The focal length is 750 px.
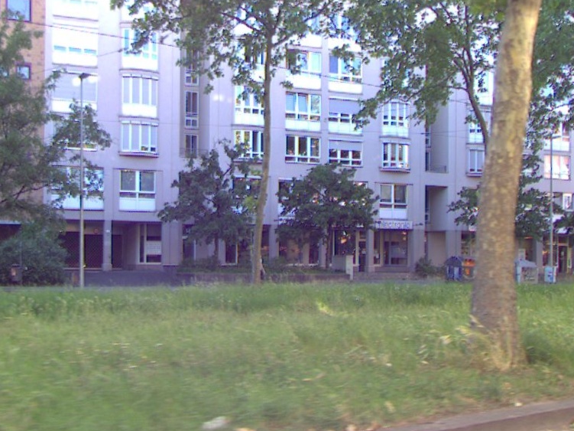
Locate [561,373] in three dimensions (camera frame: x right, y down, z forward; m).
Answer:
(2.91, 1.64, 8.40)

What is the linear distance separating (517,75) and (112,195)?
37035 millimetres

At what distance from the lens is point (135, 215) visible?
146ft

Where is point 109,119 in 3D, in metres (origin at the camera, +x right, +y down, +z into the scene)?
(-10.58, -5.46, 44.08)

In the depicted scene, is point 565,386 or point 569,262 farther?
point 569,262

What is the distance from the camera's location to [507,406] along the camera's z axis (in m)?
6.78

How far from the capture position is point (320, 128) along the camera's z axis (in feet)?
166

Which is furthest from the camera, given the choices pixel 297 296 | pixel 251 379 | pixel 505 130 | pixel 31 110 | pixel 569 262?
pixel 569 262

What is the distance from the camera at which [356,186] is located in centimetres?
4349

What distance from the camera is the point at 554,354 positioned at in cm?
904

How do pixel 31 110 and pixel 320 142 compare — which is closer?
pixel 31 110

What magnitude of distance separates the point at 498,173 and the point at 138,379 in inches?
194

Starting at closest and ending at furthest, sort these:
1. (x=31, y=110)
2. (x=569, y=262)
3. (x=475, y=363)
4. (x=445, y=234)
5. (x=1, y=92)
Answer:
1. (x=475, y=363)
2. (x=1, y=92)
3. (x=31, y=110)
4. (x=445, y=234)
5. (x=569, y=262)

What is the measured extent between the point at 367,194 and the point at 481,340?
43.5 meters

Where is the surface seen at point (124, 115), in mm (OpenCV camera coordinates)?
(-9709, -5691, 44221)

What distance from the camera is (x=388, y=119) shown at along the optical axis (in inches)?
2097

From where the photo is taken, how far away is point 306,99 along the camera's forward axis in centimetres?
5045

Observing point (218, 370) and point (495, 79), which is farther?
point (495, 79)

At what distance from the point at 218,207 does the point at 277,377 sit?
35.0 metres

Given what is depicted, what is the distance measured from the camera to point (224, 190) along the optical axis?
39.6 m

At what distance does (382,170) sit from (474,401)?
46347 mm

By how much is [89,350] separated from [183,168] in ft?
107

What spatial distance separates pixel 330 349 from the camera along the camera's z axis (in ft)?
30.9
